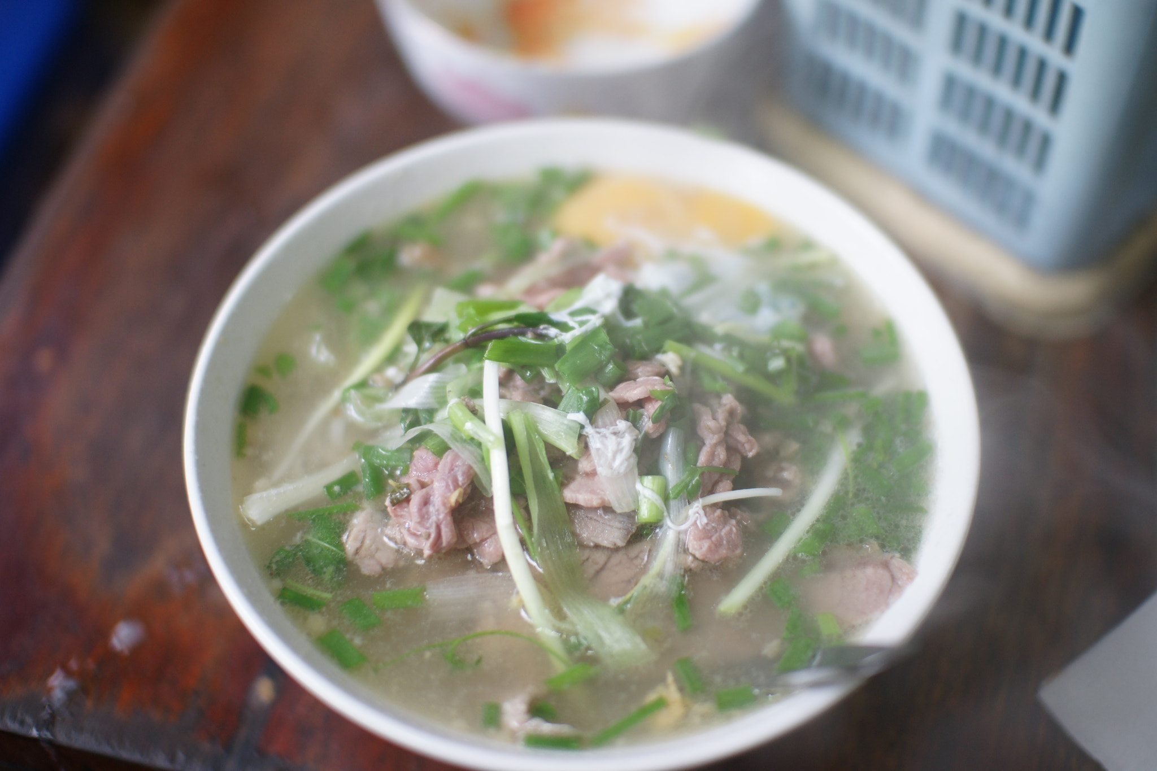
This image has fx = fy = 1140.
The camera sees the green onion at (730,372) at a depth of 289 mm.
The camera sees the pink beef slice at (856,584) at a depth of 269 mm.
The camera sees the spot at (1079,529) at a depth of 331 mm.
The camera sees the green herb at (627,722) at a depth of 255 mm.
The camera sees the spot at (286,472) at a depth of 295 mm.
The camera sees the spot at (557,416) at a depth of 270 mm.
